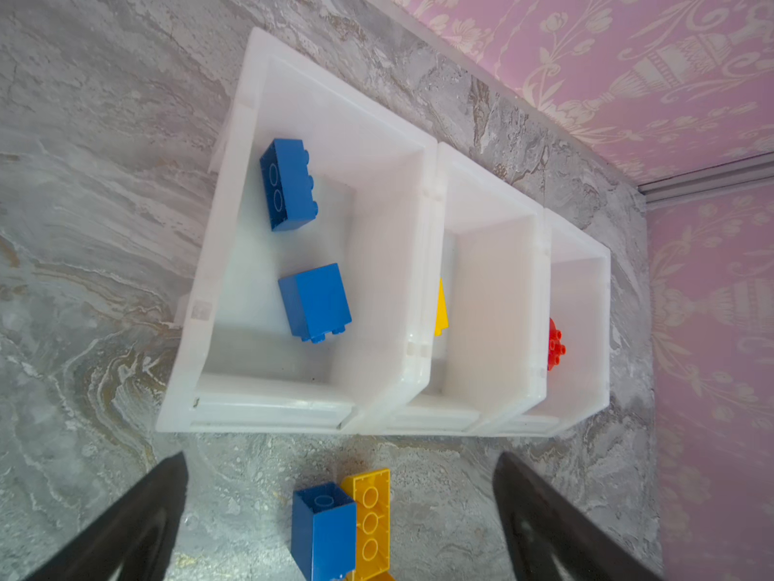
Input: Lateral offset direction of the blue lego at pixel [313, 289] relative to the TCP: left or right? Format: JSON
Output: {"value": "left"}
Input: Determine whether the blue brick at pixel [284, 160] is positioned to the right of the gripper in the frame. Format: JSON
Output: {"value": false}
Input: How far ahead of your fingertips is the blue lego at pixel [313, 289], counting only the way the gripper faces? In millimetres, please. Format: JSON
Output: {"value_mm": 118}
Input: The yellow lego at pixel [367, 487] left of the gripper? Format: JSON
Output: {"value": false}
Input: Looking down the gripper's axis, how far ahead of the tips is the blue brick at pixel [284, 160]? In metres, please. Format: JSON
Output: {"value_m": 0.149}
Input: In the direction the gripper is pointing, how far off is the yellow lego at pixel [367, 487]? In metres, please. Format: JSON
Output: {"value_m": 0.082}
